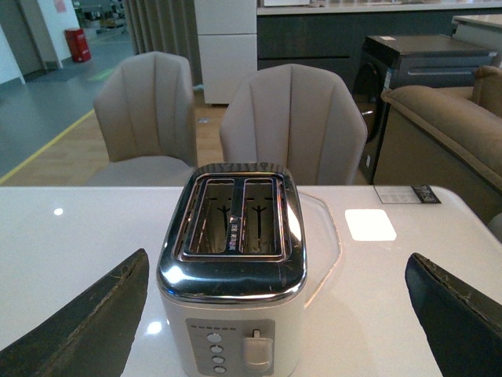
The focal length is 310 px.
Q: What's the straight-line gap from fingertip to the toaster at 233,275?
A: around 19.4 centimeters
